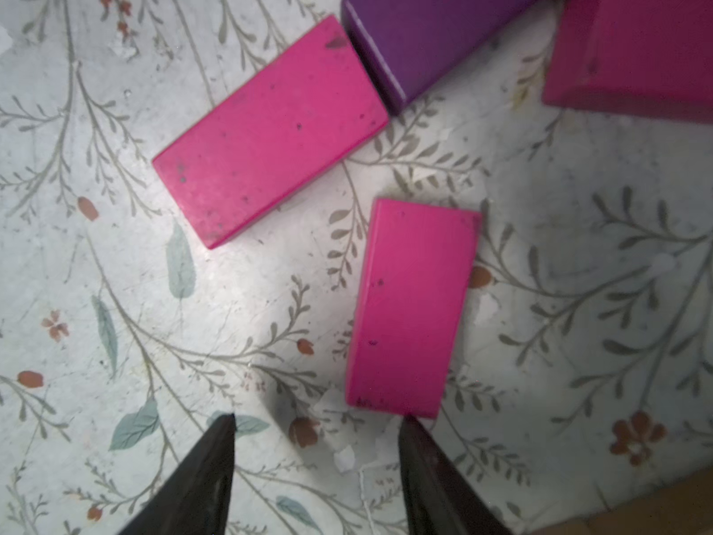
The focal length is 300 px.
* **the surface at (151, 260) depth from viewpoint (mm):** 96
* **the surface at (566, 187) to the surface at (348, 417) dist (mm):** 100
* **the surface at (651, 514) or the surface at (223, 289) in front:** surface at (223, 289)
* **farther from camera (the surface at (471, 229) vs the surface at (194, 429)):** surface at (194, 429)
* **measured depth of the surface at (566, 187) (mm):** 98
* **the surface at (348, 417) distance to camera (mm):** 112
